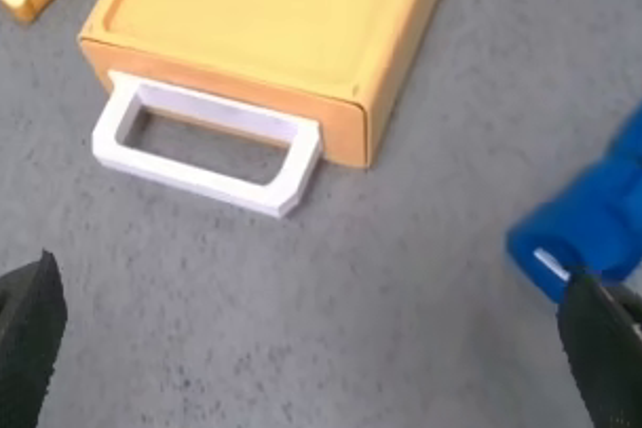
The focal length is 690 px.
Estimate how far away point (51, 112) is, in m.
0.52
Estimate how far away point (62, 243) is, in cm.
48.3
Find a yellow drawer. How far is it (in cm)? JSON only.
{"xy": [271, 20], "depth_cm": 42.2}
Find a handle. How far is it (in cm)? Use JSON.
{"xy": [140, 93], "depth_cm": 46.1}
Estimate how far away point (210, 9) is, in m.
0.43
